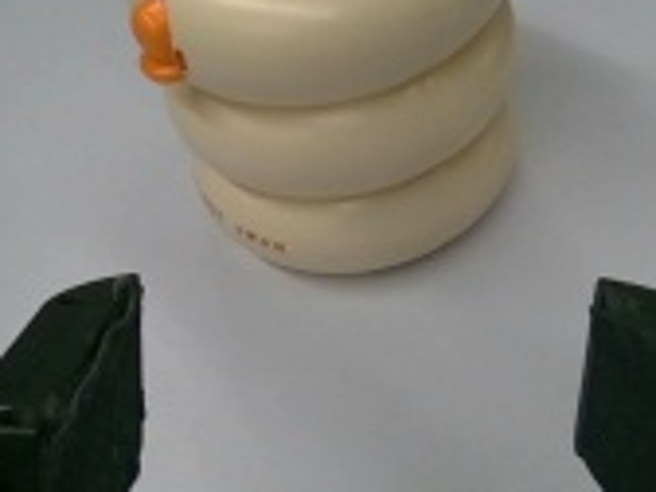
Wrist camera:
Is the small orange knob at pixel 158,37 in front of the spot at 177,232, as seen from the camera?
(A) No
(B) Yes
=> (B) Yes
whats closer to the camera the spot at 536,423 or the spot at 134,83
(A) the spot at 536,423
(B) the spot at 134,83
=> (A) the spot at 536,423
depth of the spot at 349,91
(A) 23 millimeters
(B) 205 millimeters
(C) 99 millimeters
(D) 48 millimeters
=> (B) 205 millimeters
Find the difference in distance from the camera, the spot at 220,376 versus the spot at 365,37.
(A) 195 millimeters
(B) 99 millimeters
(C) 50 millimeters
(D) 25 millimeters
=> (C) 50 millimeters
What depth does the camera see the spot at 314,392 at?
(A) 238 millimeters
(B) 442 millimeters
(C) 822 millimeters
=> (A) 238 millimeters
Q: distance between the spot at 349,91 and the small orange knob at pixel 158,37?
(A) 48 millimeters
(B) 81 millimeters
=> (A) 48 millimeters
